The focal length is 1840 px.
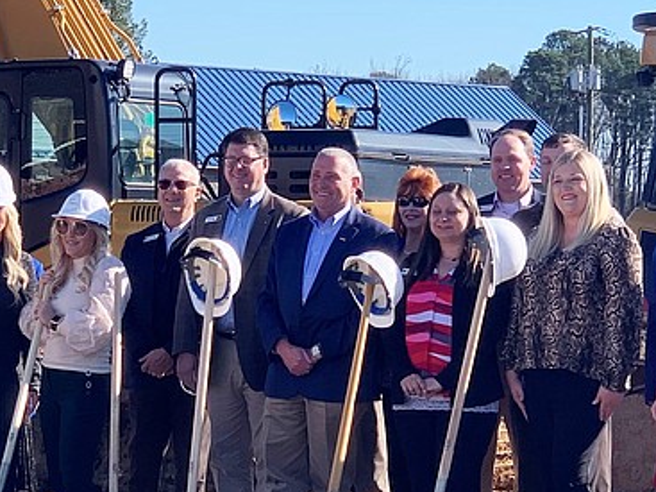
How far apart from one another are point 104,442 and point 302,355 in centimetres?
321

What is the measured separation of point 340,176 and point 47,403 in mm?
1807

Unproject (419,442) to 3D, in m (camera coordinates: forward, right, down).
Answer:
(7.47, 0.37, 0.80)

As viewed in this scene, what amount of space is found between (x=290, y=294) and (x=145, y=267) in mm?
790

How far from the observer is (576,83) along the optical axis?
23387mm

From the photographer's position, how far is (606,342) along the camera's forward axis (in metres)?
7.05

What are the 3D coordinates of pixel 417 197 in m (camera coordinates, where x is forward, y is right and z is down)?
(8.53, 0.41, -0.22)

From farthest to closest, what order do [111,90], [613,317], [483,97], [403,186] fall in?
[483,97]
[111,90]
[403,186]
[613,317]

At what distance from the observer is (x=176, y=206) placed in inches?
313

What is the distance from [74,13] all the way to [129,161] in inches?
69.0

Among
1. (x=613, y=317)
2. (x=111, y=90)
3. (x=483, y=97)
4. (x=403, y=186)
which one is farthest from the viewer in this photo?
(x=483, y=97)

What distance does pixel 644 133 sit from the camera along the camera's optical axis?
38293 millimetres

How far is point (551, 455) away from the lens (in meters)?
7.19

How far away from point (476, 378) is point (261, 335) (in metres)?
0.91

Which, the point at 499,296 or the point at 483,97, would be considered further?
the point at 483,97

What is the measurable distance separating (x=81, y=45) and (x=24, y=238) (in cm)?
166

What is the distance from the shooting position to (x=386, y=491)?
316 inches

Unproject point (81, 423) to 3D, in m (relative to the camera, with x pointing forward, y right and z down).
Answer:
(8.15, -1.10, 0.79)

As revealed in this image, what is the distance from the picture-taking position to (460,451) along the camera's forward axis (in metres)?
7.43

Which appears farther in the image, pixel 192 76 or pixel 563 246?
pixel 192 76

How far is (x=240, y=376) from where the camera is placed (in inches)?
312

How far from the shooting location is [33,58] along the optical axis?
12.6 metres
